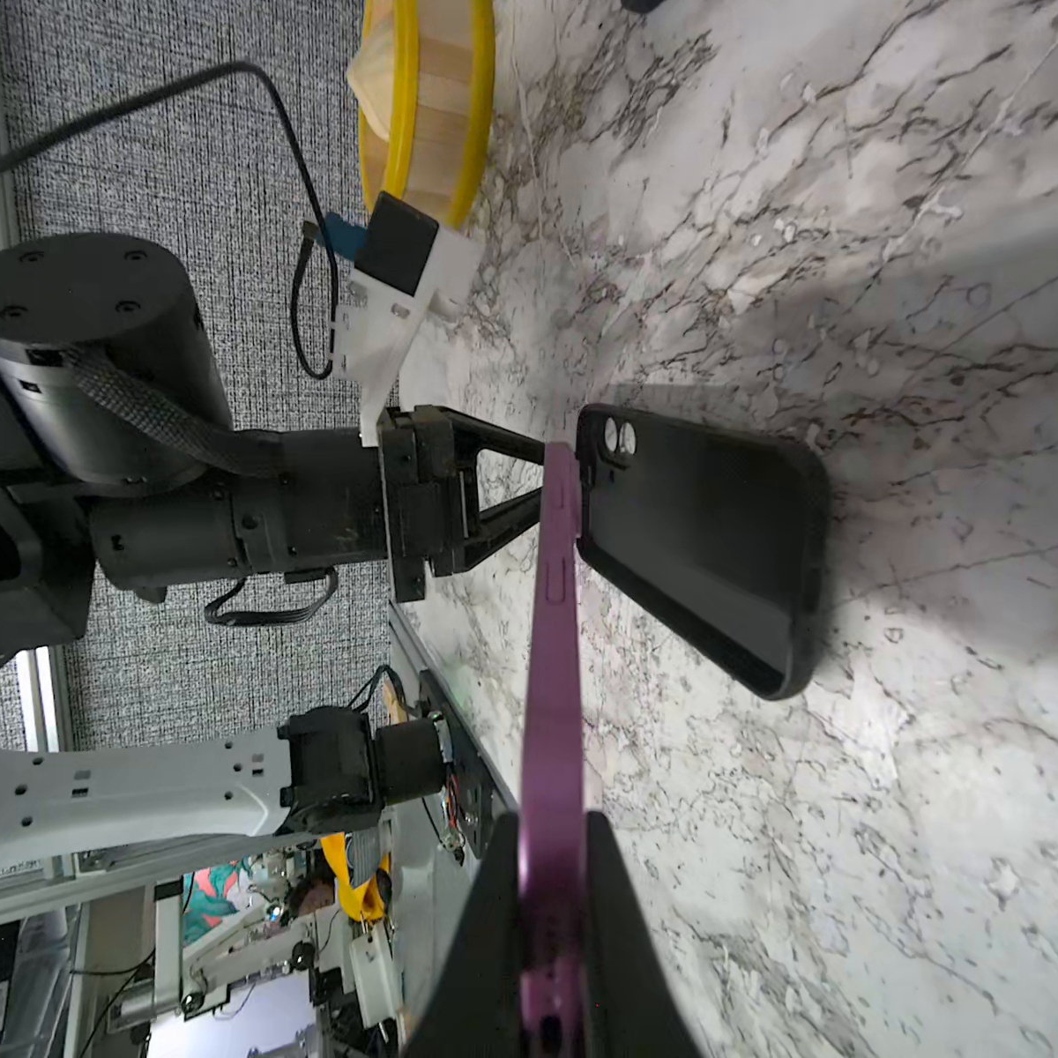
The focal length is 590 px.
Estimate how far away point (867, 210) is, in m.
0.162
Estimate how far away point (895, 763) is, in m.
0.160
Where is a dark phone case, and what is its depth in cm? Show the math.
Position in the image: (700, 509)
Endpoints: (678, 633), (718, 430)
Size in the image = sqrt((718 - 678)^2 + (633 - 430)^2) = 207 px
Real size ≈ 7.5 cm
Depth = focal length * real size / size in the image = 590 * 7.5 / 207 = 21.4 cm
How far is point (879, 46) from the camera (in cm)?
15.7
